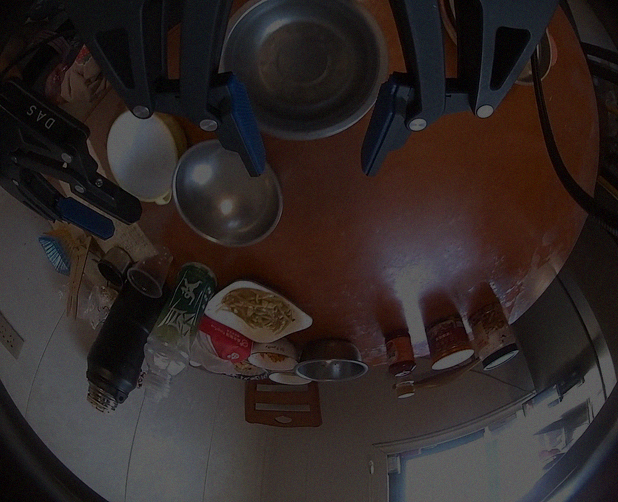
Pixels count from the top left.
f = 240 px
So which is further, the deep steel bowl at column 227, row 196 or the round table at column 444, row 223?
the round table
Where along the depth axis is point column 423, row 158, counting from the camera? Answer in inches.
9.6 inches
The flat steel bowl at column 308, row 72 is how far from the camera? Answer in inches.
7.7 inches
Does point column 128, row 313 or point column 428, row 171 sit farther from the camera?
point column 128, row 313
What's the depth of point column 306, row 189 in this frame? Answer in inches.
10.9 inches
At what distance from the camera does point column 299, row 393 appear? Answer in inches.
38.3 inches
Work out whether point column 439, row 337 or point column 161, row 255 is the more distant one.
point column 439, row 337
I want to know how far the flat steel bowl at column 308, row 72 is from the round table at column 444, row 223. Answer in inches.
10.2 inches
